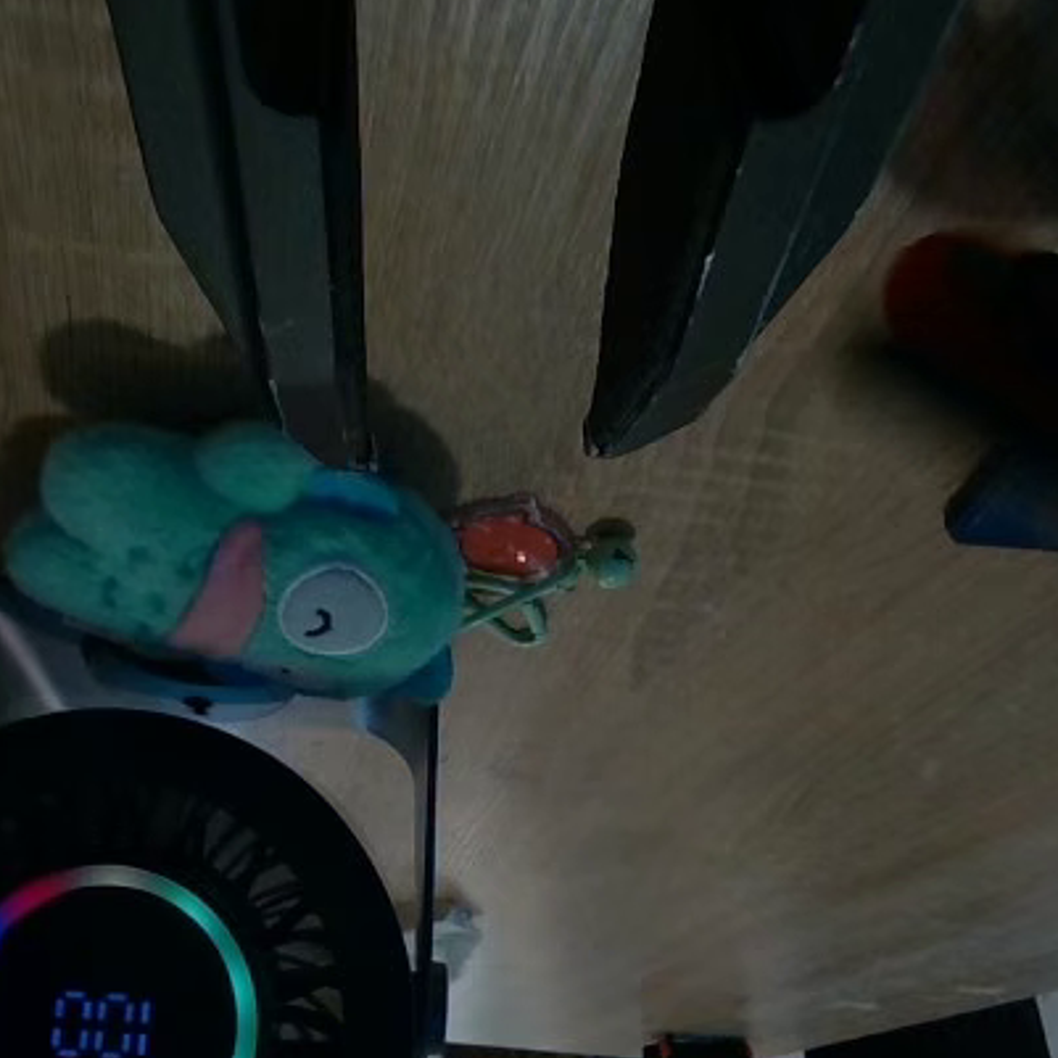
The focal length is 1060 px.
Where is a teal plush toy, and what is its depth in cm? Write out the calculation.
Position in the image: (225, 550)
Edges: (43, 496), (460, 602)
Apparent span = sqrt((460 - 43)^2 + (602 - 496)^2) = 430 px
Real span ≈ 9.3 cm
Depth = focal length * real span / apparent span = 1060 * 9.3 / 430 = 22.9 cm
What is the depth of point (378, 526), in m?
0.225
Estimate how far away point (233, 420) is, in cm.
23.6
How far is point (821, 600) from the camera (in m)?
0.291
